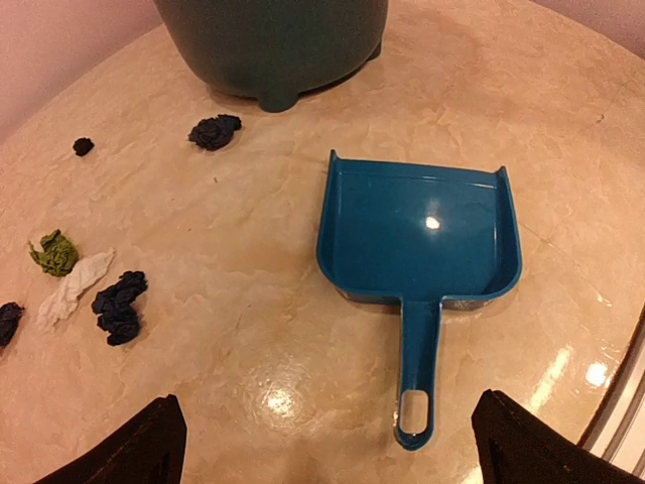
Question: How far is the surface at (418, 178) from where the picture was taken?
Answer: The depth is 23 centimetres.

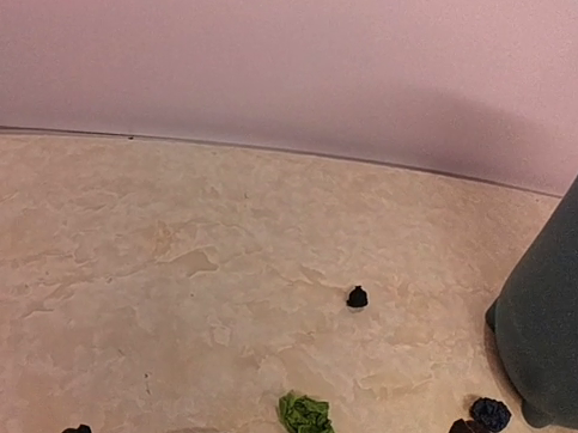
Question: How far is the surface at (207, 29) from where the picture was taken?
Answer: The depth is 45 centimetres.

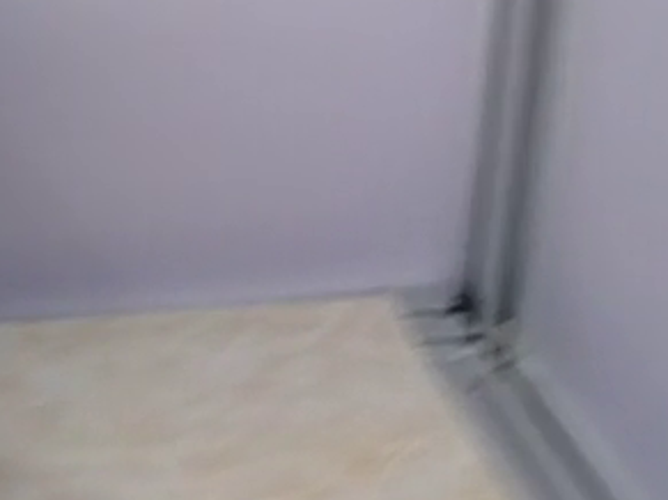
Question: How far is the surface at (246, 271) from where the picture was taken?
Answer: The depth is 60 centimetres.

